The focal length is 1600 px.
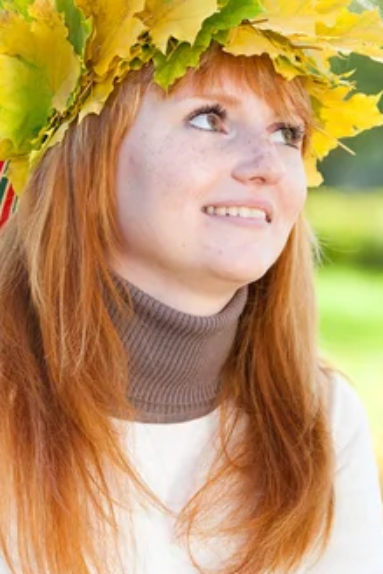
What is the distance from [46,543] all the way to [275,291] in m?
0.55

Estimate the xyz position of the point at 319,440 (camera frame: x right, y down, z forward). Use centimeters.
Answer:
(18, 22, 231)

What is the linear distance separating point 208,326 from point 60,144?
12.6 inches

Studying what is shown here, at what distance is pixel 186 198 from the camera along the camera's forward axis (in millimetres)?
2109

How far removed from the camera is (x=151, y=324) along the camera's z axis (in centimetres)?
215

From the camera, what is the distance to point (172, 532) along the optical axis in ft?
7.08

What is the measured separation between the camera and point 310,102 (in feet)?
7.55

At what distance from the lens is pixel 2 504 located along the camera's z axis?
2.03m

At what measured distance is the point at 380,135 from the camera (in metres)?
18.2

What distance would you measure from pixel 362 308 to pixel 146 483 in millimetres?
11594

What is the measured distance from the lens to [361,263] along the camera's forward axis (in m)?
22.8

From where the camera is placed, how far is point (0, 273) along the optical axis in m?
2.20

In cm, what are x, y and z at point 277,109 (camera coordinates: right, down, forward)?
(12, -24, 221)

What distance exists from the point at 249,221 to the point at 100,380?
11.4 inches

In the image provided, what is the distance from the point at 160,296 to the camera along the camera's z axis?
217cm

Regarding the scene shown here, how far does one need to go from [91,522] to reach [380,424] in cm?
550

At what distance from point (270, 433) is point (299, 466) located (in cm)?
7

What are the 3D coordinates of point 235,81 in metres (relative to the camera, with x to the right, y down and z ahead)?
(0.06, -0.28, 2.17)
